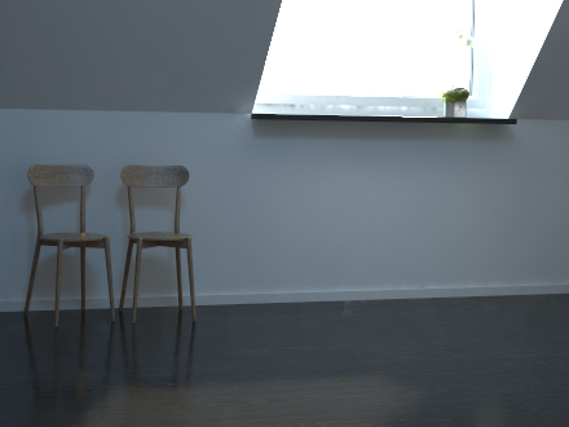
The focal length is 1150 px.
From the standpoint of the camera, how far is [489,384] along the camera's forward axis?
4.16 meters

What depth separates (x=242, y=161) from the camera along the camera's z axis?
5705 millimetres

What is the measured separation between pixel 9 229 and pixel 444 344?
208cm

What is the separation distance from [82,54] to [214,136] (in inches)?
31.9

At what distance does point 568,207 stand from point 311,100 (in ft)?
5.12

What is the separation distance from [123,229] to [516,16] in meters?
2.36

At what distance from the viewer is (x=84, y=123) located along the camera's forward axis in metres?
5.44

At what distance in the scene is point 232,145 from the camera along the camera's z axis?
5683mm

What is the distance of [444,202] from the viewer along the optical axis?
6.08 meters

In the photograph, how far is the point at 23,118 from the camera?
17.5 ft

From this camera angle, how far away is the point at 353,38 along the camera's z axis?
876 inches

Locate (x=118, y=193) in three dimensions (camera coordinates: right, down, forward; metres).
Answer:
(-0.80, -0.10, 5.52)

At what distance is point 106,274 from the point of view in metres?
5.54

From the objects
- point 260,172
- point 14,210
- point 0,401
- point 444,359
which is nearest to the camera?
point 0,401

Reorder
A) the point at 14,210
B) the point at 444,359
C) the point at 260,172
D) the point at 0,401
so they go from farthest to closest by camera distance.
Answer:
the point at 260,172
the point at 14,210
the point at 444,359
the point at 0,401

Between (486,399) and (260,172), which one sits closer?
(486,399)

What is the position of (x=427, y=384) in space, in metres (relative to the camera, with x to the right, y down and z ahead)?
(0.51, 0.61, 4.14)

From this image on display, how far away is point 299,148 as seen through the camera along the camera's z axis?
19.0ft

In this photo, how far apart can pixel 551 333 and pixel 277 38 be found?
1733 cm

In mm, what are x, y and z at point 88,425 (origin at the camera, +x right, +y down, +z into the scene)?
(-596, 641, 3522)

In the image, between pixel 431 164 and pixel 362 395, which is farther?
pixel 431 164

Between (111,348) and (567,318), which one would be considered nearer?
(111,348)

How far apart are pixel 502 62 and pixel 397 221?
41.9 inches
